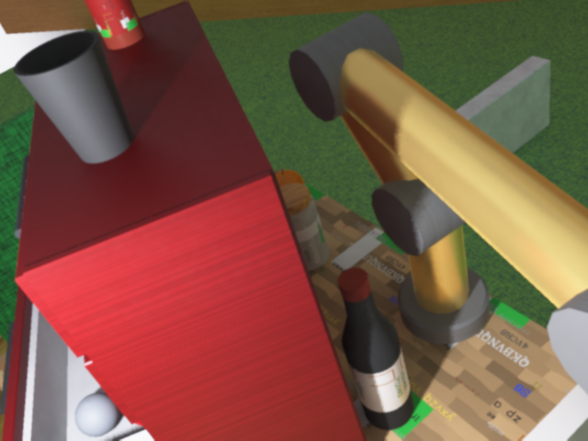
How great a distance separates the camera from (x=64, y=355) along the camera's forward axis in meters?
0.77

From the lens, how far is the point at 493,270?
6.743ft

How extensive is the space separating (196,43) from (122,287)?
0.990 ft

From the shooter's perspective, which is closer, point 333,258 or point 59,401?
point 59,401

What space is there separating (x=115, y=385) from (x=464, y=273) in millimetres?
439

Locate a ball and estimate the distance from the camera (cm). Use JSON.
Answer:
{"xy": [96, 414], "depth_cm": 64.2}

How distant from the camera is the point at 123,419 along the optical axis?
67.9 centimetres

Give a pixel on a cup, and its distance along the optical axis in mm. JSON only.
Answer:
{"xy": [78, 94], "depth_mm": 451}

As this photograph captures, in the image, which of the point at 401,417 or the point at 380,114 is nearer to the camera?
the point at 380,114

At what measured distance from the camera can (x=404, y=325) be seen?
0.82m

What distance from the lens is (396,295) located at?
2.817 ft

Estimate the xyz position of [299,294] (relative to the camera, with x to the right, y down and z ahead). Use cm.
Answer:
(0.4, 6.1, 49.7)

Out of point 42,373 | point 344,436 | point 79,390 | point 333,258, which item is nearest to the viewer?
point 344,436

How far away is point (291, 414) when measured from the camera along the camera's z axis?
0.59 m

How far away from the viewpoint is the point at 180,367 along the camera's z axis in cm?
50.7

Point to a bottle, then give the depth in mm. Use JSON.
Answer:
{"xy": [374, 355], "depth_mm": 620}

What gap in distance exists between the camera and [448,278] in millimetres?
731

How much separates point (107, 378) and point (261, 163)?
0.22 metres

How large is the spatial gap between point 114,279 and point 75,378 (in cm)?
37.0

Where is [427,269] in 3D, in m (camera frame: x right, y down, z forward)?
(0.159, 0.058, 0.724)
